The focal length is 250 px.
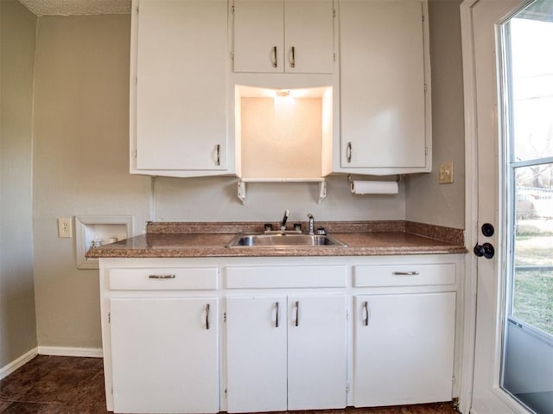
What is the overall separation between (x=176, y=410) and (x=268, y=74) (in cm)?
185

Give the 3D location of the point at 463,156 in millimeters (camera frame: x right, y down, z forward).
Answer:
(974, -266, 1297)

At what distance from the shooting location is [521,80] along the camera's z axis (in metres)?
1.07

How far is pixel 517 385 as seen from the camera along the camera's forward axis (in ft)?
3.61

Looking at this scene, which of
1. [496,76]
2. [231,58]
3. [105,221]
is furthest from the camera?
[105,221]

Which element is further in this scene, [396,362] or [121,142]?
[121,142]

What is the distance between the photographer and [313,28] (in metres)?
1.45

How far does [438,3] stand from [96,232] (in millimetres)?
2647

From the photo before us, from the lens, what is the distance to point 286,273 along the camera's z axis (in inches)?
48.4

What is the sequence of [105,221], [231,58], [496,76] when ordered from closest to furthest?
[496,76], [231,58], [105,221]

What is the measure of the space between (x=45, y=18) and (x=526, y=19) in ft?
9.10

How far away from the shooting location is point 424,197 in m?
1.61

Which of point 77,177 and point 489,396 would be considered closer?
point 489,396

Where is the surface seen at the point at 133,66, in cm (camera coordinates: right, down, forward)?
(-82, -81, 143)

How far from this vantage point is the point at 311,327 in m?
1.23

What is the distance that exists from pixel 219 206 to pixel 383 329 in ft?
4.12

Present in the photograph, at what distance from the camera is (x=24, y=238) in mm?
1680

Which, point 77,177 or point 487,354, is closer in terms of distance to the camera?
point 487,354

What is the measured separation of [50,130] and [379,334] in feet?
7.99

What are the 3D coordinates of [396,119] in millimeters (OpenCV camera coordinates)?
(716, -522, 1489)

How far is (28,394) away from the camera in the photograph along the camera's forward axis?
4.65 feet

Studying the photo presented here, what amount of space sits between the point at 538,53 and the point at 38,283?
3048 millimetres

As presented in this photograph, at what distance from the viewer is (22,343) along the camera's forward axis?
1.67 m
